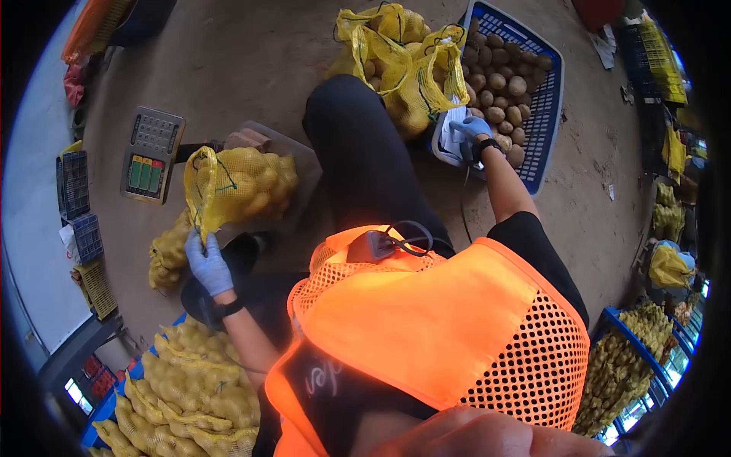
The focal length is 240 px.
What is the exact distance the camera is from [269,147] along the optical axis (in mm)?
707

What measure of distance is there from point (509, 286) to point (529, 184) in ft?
1.844

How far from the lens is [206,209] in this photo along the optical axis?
355mm

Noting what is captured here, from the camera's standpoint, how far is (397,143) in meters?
0.377

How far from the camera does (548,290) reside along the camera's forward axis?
5.56 inches

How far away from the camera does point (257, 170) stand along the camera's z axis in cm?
49.7

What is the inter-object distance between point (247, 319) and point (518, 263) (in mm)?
433

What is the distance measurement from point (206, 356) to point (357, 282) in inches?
27.07

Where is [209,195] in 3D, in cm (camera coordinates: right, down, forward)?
(-26.0, -4.5, 35.1)

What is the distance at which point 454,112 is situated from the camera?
56.4 cm

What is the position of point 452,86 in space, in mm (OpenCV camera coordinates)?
(204, -287, 414)

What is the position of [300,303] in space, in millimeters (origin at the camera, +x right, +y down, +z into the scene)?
(-74, 108, 284)

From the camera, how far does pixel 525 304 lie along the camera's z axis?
0.470 feet

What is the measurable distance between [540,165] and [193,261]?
0.862m

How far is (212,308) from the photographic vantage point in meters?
0.367

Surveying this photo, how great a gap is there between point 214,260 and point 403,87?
20.38 inches

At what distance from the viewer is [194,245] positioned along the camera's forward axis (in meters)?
0.363
